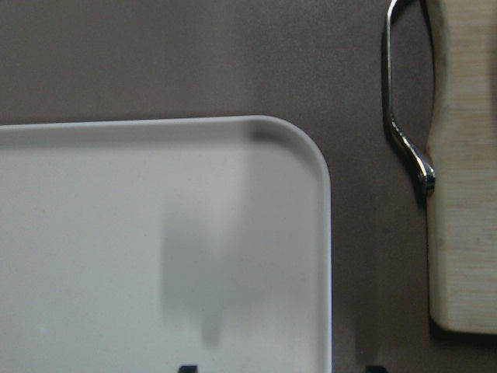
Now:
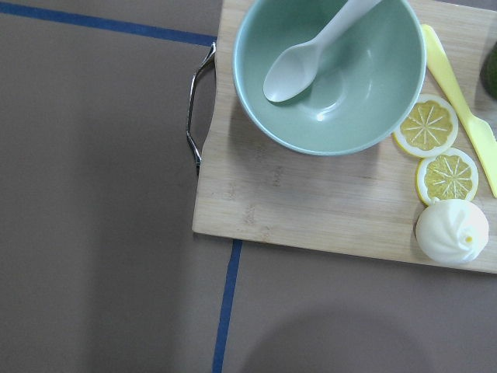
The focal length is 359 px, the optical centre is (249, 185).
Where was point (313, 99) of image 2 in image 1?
out of view
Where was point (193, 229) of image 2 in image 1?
[442, 324]
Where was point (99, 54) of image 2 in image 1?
[204, 16]
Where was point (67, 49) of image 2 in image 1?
[152, 20]
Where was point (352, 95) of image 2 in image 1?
out of view
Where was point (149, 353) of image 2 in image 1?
out of view
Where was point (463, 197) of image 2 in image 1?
out of view
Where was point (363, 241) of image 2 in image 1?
out of view
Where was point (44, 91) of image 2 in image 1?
[121, 97]
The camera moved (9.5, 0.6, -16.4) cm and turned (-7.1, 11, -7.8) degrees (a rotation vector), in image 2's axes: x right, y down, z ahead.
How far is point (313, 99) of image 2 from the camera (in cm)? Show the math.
In image 1: out of view, so can't triangulate
Depth ~ 31.2 cm
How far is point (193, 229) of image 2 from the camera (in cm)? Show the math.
In image 1: (442, 324)
Lens distortion: small
Corrected for the turn = (442, 324) rotated by (7.1, -11, 7.8) degrees = (340, 284)
Disparity in x = 340 - 193 = 147 px
Pixels from centre = 340 - 249 = 91 px
Depth = (focal length * move right - pixels from centre * move ahead) / disparity = (359 * 9.5 - 91 * (-16.4)) / 147 = (3410.5 - (-1492.4)) / 147 = 4902.9 / 147 = 33.4 cm
